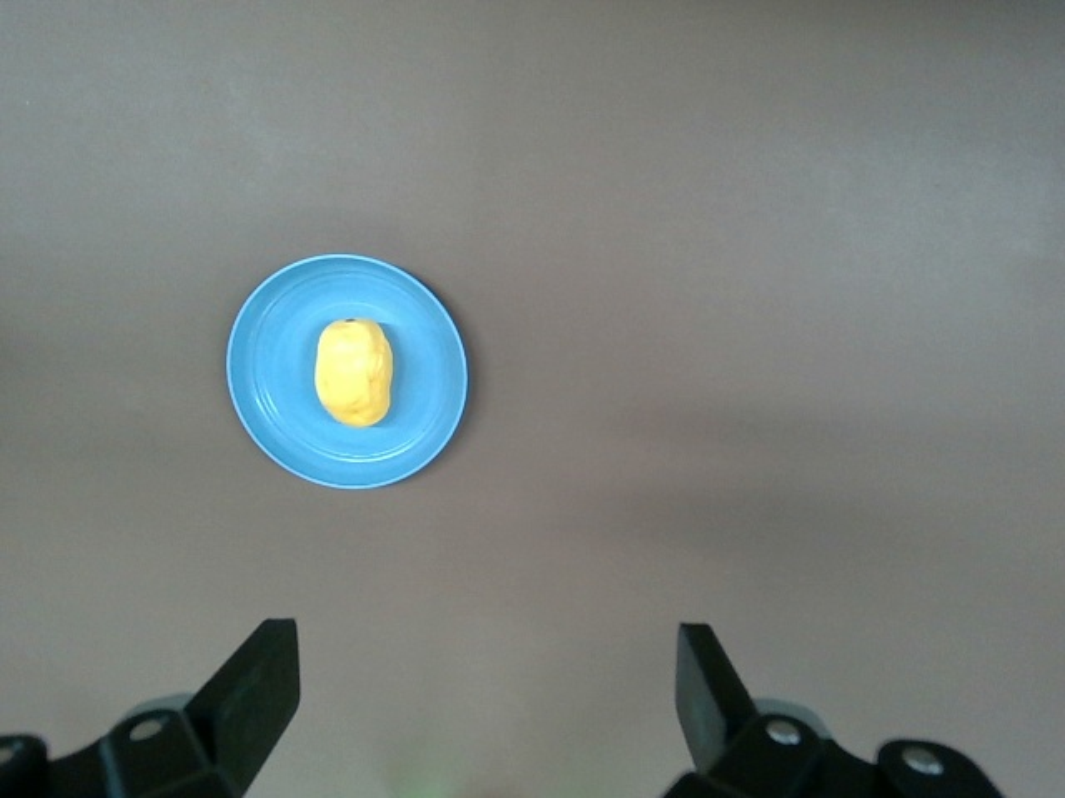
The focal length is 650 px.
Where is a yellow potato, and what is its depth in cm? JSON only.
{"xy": [353, 366], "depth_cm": 50.4}
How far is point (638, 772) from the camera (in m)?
0.655
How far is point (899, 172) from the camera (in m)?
0.531
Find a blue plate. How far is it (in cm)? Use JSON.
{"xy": [323, 290], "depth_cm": 53.3}
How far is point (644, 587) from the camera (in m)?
0.607
